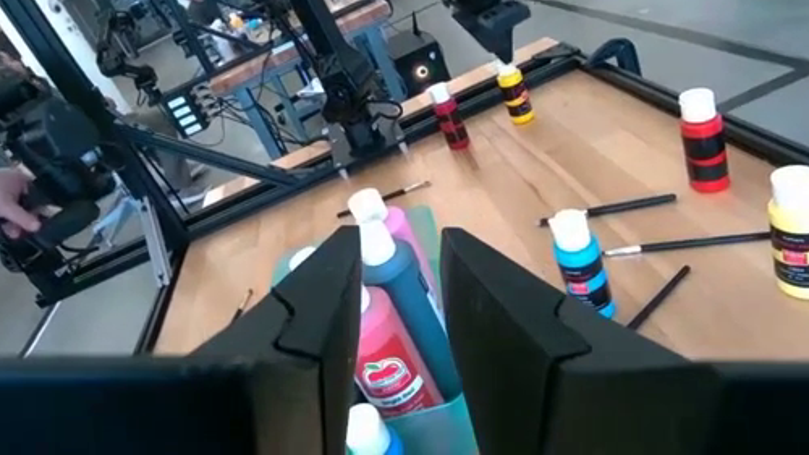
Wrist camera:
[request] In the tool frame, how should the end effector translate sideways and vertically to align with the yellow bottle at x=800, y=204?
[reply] 28.4 cm right, 9.4 cm down
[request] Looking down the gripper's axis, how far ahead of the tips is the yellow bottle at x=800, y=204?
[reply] 21.8 cm
